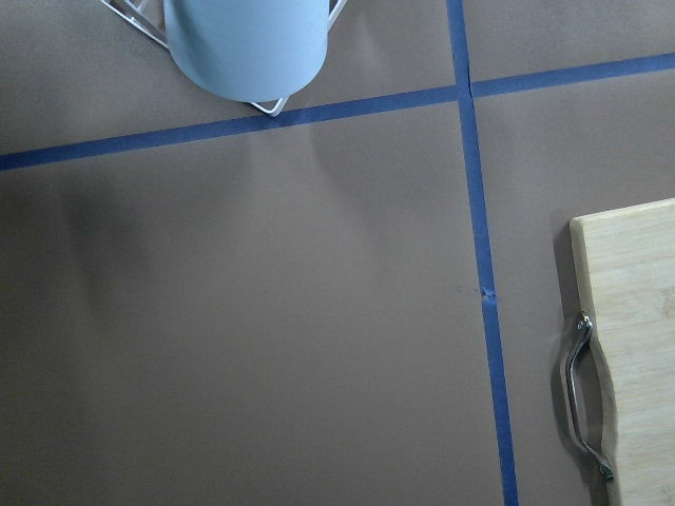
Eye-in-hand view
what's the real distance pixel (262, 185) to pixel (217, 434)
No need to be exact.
17 cm

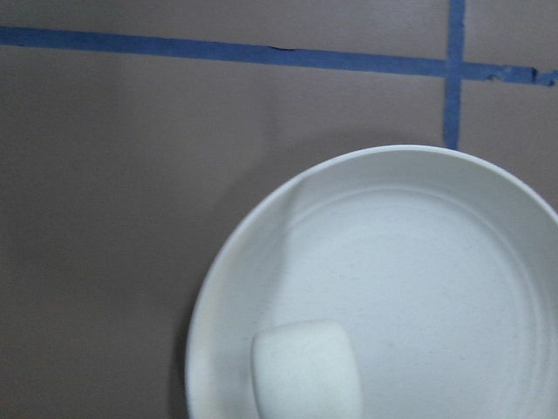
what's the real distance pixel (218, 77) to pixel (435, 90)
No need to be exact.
12 cm

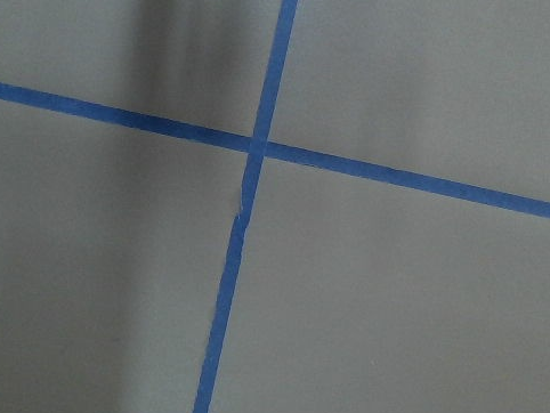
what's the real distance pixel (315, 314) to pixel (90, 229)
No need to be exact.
16 cm

